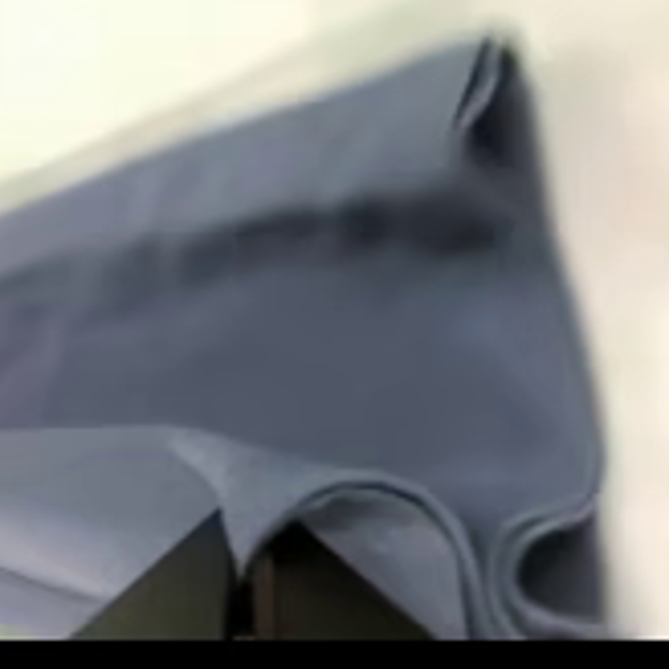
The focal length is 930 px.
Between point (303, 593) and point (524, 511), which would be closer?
point (303, 593)

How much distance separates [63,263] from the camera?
0.960 feet

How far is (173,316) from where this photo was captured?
273 mm

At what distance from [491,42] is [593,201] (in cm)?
3.7

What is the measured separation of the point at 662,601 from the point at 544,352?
58mm

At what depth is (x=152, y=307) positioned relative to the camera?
0.909 feet

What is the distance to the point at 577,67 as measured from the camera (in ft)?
0.598

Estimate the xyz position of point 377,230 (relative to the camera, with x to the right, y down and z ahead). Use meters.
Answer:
(0.010, -0.025, 0.224)

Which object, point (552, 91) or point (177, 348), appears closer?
point (552, 91)

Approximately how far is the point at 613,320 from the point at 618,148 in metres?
0.034

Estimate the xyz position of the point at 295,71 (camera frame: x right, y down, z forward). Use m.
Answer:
(-0.009, -0.062, 0.220)

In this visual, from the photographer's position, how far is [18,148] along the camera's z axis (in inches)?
11.53

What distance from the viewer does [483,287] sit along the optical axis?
0.215 meters

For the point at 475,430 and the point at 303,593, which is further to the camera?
the point at 475,430

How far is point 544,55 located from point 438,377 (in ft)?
0.256

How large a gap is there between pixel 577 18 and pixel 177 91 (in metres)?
0.108

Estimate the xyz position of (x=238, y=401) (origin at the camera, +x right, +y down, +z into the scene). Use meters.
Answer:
(-0.027, 0.019, 0.265)

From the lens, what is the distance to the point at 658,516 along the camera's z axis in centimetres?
20.1

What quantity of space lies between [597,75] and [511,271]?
0.046m

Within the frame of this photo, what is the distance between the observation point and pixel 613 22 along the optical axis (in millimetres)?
176

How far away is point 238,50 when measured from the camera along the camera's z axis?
0.749 ft
